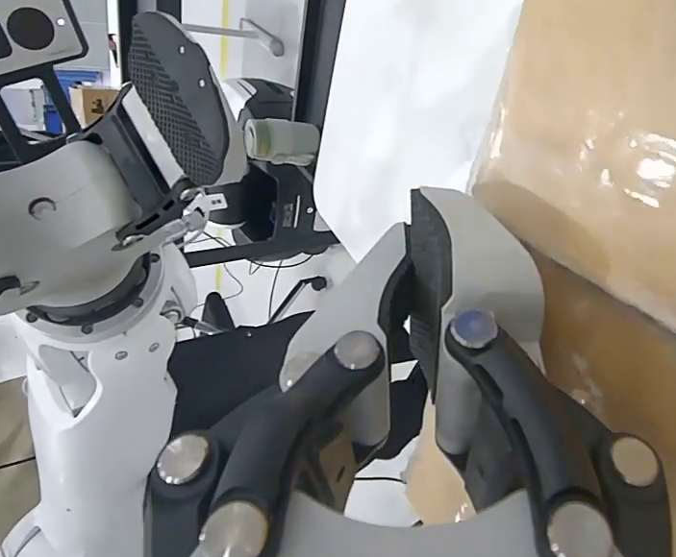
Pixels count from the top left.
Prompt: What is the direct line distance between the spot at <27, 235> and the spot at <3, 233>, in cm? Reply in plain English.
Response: Straight-line distance, the spot at <27, 235> to the spot at <3, 233>: 0.7 centimetres.

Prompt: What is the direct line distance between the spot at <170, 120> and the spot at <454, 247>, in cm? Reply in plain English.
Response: Straight-line distance, the spot at <170, 120> to the spot at <454, 247>: 12.2 centimetres.

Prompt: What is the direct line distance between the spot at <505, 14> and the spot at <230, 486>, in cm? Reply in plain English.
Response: Straight-line distance, the spot at <505, 14> to the spot at <230, 486>: 32.5 centimetres.

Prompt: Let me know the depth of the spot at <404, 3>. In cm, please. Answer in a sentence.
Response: The z-distance from the camera to the spot at <404, 3> is 38.0 centimetres.

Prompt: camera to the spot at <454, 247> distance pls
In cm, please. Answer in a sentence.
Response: The range from the camera to the spot at <454, 247> is 8.9 centimetres.

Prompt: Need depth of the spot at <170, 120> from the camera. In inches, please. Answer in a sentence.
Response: The camera sees the spot at <170, 120> at a depth of 6.6 inches.

